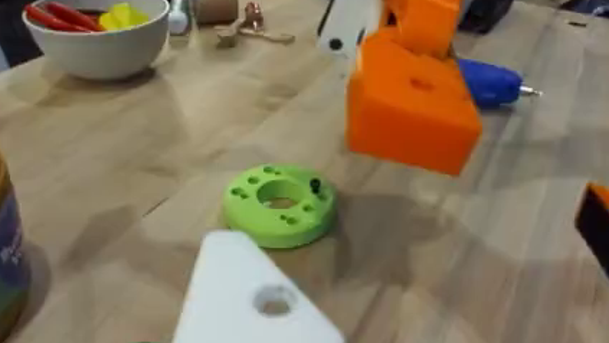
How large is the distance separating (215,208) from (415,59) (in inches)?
11.38

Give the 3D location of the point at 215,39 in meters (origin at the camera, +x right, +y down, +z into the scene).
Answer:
(-0.120, -0.179, 0.723)

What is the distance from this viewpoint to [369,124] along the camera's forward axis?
0.498 feet

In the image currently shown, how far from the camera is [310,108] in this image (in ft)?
1.883

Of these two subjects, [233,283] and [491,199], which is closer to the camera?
[233,283]

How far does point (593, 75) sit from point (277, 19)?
1.477ft

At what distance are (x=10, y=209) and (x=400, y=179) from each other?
0.300m

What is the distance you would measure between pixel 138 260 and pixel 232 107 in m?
0.232

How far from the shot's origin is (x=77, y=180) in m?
0.466

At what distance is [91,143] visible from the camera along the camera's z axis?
1.688 feet

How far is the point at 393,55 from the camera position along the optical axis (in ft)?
0.584

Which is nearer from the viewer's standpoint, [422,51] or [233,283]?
[233,283]

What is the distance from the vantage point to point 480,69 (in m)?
0.571

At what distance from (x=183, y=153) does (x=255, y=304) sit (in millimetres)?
383

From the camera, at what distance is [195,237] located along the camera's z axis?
0.408 metres

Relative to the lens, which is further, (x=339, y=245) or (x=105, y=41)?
(x=105, y=41)

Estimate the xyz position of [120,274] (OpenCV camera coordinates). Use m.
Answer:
(-0.129, 0.073, 0.379)

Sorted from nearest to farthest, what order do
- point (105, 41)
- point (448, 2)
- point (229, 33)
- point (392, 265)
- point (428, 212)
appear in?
point (448, 2), point (392, 265), point (428, 212), point (105, 41), point (229, 33)

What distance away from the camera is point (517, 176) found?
47.6cm

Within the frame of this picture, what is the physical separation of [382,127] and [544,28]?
0.751 m

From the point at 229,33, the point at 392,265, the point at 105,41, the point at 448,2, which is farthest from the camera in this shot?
the point at 229,33

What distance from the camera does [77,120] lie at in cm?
54.9

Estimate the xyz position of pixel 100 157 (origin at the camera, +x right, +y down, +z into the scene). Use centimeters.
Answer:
(-18.6, -1.3, 49.4)
